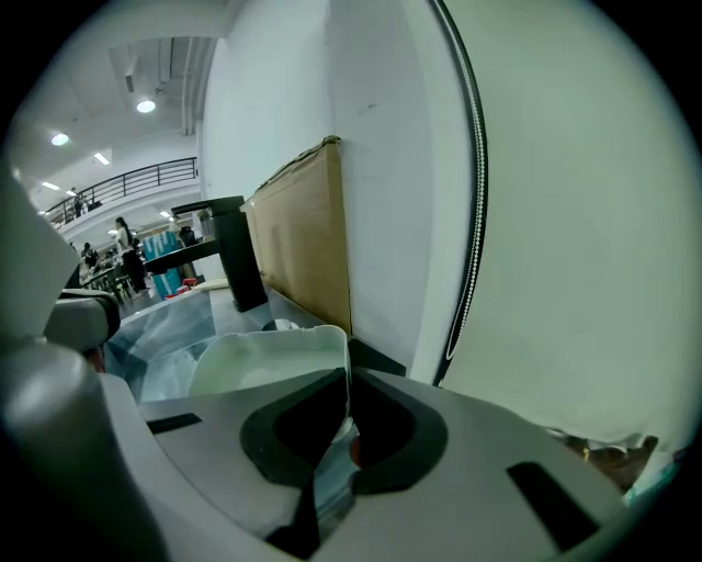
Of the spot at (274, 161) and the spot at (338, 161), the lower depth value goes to the spot at (338, 161).
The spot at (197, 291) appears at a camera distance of 13.0 inches.
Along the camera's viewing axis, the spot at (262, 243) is 13.6 inches out.
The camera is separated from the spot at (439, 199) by 4.3 inches.
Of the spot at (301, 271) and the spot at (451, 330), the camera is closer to the spot at (301, 271).
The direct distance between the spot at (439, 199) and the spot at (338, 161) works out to 4.0 inches.
